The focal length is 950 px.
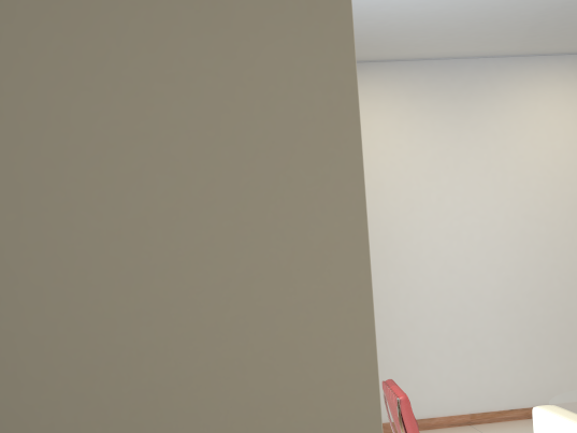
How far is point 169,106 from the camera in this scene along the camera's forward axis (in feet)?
7.05

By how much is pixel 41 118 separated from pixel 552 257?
681cm

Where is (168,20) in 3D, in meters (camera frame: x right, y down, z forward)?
(-0.27, -0.44, 2.16)

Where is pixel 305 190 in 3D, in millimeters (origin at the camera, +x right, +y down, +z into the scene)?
(40, -59, 2173)

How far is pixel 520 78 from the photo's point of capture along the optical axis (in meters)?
8.30

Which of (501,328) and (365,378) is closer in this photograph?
(365,378)

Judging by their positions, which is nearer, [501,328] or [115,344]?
[115,344]

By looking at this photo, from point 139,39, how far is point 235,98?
0.25 m

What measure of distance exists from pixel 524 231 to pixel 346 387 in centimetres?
639

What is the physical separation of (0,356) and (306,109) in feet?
2.83

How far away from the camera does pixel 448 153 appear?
8.20m

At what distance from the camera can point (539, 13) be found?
6.77 metres

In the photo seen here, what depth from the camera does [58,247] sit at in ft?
6.92

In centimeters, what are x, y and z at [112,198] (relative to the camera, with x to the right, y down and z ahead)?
(-39, -4, 213)

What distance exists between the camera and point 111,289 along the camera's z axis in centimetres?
212

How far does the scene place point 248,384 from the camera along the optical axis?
7.03 feet

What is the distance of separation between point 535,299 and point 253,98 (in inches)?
257

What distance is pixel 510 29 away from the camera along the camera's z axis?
23.8 ft

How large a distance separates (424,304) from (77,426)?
20.5 ft

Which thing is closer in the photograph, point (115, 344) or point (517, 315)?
point (115, 344)

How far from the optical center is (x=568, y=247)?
326 inches
